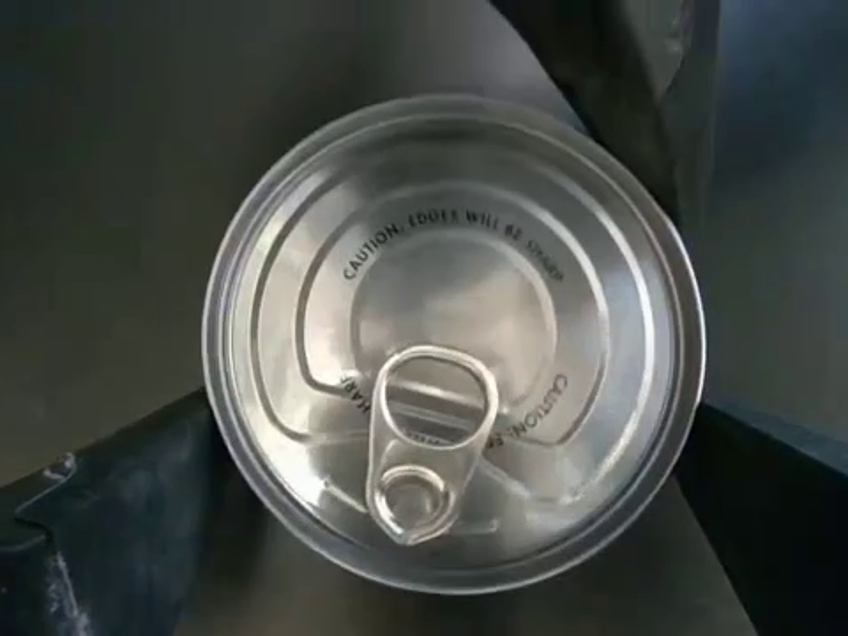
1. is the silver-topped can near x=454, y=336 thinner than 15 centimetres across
Yes
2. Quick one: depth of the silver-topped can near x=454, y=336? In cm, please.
About 9.8 centimetres
